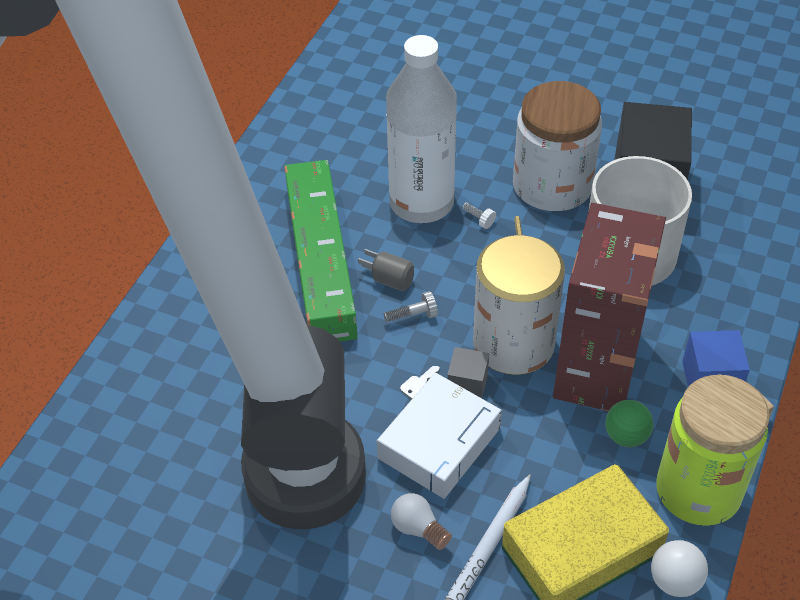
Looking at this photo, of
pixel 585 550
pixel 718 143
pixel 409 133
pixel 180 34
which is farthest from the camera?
pixel 718 143

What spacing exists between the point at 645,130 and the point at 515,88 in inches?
8.24

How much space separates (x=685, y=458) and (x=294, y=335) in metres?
0.317

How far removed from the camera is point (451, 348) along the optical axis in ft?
3.642

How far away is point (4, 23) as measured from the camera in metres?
0.715

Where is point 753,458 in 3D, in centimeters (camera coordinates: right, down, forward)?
(26.6, 11.9, 92.0)

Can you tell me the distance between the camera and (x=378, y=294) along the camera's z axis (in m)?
1.152

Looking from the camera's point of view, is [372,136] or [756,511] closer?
[372,136]

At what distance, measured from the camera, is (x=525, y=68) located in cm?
135.6

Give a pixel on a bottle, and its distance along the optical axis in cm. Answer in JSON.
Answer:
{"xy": [421, 135], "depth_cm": 111.9}

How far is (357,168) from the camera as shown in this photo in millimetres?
1260

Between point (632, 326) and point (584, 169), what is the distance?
0.253 meters

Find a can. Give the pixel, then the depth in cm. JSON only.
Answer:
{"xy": [517, 303], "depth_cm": 100.9}

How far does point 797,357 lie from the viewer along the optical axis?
1894mm

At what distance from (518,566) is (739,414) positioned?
0.682 ft

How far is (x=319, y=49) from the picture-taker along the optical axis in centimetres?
138.3

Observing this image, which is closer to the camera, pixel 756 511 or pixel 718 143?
pixel 718 143

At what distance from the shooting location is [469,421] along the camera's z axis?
1.024m

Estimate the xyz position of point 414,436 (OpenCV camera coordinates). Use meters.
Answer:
(0.012, 0.113, 1.015)
